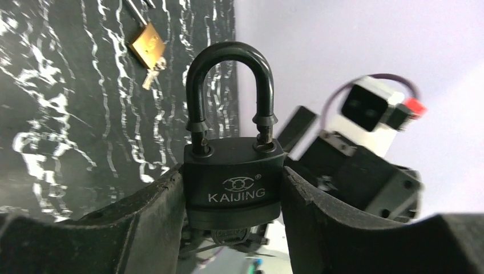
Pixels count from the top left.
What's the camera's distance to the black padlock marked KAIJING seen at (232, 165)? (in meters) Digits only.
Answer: 0.122
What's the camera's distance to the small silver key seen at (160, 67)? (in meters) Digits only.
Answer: 0.408
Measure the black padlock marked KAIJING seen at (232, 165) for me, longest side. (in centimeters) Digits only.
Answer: 9.6
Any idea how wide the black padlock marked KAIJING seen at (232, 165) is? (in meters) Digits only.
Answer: 0.042
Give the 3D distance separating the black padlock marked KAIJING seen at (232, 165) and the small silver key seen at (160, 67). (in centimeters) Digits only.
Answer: 34.0
